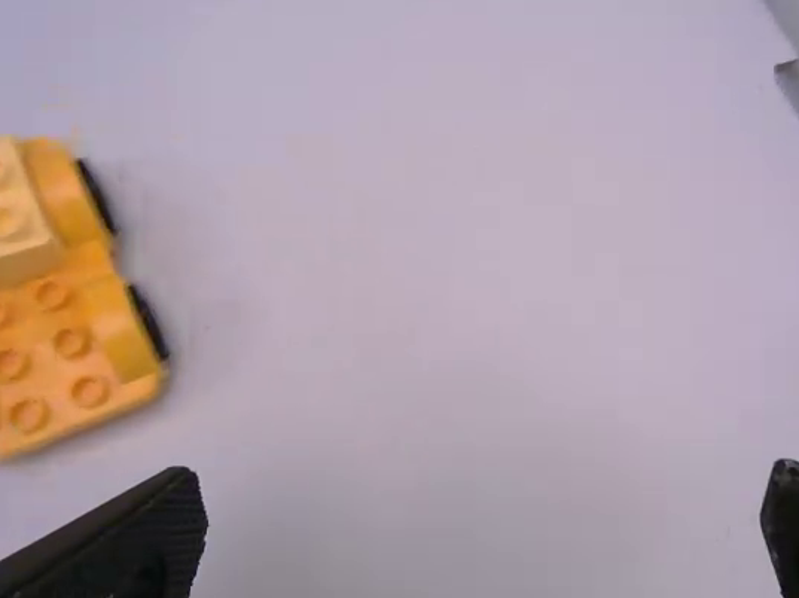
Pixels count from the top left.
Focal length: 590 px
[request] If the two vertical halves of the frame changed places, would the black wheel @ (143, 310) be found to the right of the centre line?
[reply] yes
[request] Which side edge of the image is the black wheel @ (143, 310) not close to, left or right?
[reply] right
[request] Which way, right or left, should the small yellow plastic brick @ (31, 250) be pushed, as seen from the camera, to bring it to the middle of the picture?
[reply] right
